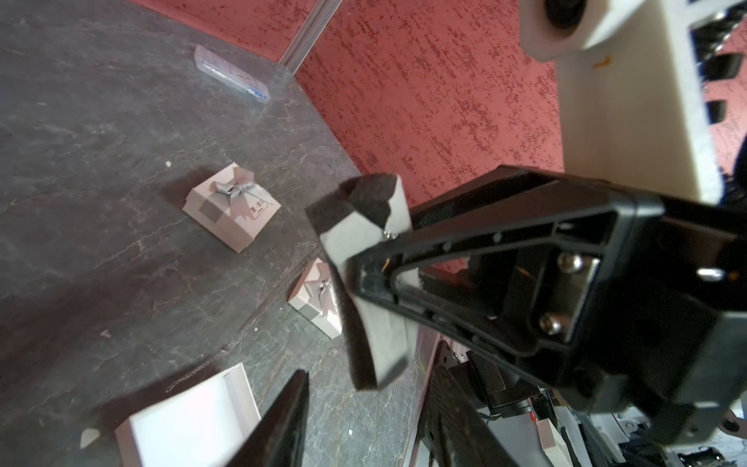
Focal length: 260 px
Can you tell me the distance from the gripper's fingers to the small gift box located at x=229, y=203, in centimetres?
25.5 cm
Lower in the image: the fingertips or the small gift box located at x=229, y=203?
the fingertips
